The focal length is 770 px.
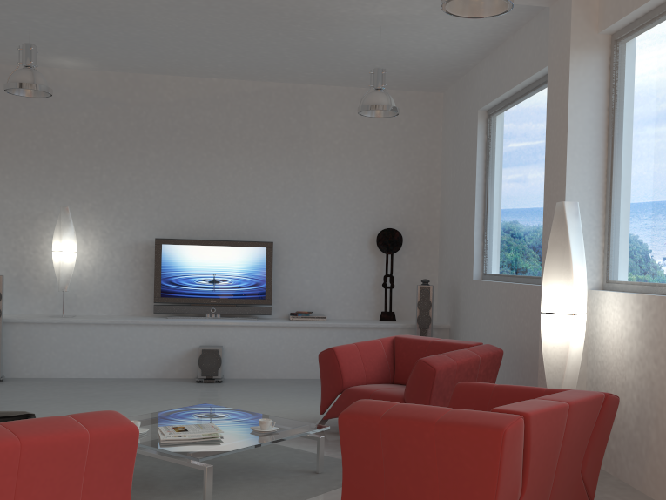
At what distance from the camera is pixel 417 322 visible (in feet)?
28.5

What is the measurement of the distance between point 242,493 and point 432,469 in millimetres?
1511

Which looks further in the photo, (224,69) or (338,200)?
(338,200)

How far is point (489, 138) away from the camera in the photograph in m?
8.13

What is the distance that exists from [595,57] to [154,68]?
5329 millimetres

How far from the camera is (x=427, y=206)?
380 inches

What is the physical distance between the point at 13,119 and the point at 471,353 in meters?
6.21

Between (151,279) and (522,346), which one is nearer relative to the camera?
(522,346)

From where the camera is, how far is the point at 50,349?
854 cm

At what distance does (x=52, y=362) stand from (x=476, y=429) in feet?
21.5

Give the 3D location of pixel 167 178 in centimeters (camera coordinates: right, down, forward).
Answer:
(-196, -85, 930)

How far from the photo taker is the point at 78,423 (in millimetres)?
3108

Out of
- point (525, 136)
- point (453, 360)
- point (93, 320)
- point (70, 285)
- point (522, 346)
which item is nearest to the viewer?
point (453, 360)

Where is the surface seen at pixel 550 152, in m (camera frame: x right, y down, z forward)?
(1.61, -0.72, 5.67)

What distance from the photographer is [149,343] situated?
8.65 meters

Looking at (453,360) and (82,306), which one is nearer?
(453,360)

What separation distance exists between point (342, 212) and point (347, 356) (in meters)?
3.72

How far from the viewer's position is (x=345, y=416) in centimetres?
362

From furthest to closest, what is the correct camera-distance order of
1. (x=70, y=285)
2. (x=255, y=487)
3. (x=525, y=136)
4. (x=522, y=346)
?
(x=70, y=285) > (x=525, y=136) > (x=522, y=346) > (x=255, y=487)

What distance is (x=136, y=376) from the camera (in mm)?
8634

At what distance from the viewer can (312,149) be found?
9.50m

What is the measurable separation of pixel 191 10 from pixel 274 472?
13.5 feet

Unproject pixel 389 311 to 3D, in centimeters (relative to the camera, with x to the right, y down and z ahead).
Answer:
(69, 75, 935)
